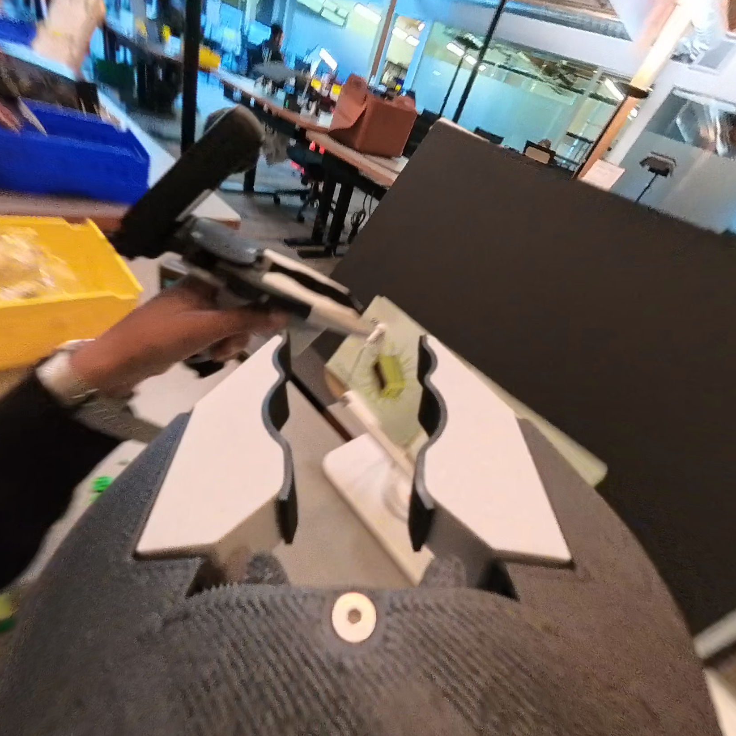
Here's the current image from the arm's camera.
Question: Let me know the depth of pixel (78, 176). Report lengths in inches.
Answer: 26.0 inches

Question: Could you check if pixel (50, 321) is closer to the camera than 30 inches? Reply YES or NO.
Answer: YES

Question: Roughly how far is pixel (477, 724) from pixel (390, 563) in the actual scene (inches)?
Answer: 16.7 inches

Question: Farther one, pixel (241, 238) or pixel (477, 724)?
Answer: pixel (241, 238)

